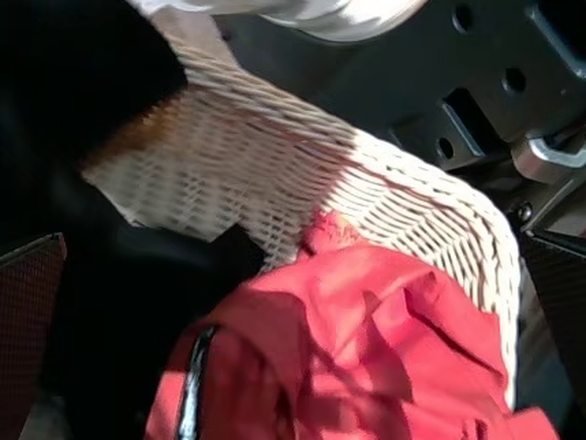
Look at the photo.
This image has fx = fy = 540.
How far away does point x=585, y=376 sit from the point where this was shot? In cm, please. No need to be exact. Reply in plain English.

The camera sees point x=585, y=376 at a depth of 9 centimeters.

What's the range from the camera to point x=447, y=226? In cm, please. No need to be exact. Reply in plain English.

Measured from the camera, point x=447, y=226 is 23 centimeters away.

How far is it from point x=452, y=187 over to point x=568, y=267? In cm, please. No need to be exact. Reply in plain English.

Going straight from point x=452, y=187 to point x=568, y=267 covers 12 centimeters.

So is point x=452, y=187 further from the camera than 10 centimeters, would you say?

Yes.

